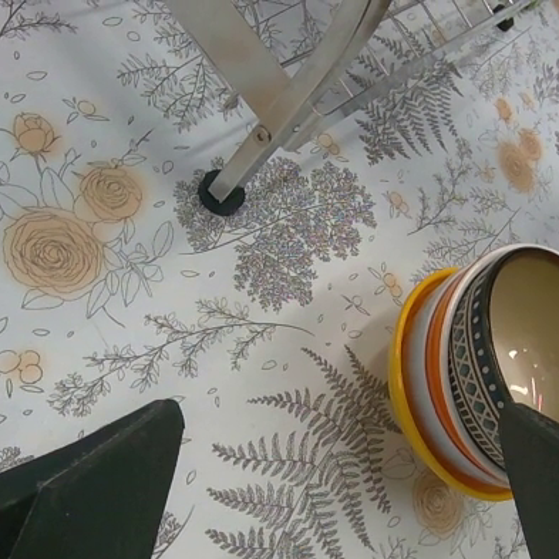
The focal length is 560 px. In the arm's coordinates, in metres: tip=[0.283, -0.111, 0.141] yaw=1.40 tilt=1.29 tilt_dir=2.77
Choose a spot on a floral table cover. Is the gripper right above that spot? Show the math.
Floral table cover: at (76, 292)
Spot straight below the gripper: (183, 467)
Error right in the image ≈ -0.056 m
Error up in the image ≈ 0.070 m
Image right, in the arm's axes = (cos(yaw), sin(yaw)) = (cos(1.40), sin(1.40)) = (0.170, 0.985)
Image up, in the arm's axes = (-sin(yaw), cos(yaw)) = (-0.985, 0.170)
Move = error right × image right + error up × image up = -0.056 × (0.170, 0.985) + 0.070 × (-0.985, 0.170) = (-0.078, -0.043) m
Goal = tip + move = (0.283, -0.111) + (-0.078, -0.043) = (0.205, -0.154) m
Distance to move = √((-0.078)² + (-0.043)²) = 0.089 m
Lined up (within 0.02 m)? 0.089 ≥ 0.02, so no
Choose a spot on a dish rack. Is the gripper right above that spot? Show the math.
Dish rack: at (296, 96)
Spot straight below the gripper: (183, 467)
Error right in the image ≈ -0.002 m
Error up in the image ≈ 0.131 m
Image right, in the arm's axes = (cos(yaw), sin(yaw)) = (cos(1.40), sin(1.40)) = (0.170, 0.985)
Image up, in the arm's axes = (-sin(yaw), cos(yaw)) = (-0.985, 0.170)
Move = error right × image right + error up × image up = -0.002 × (0.170, 0.985) + 0.131 × (-0.985, 0.170) = (-0.129, 0.020) m
Goal = tip + move = (0.283, -0.111) + (-0.129, 0.020) = (0.154, -0.091) m
Distance to move = √((-0.129)² + 0.020²) = 0.131 m
Lined up (within 0.02 m)? 0.131 ≥ 0.02, so no
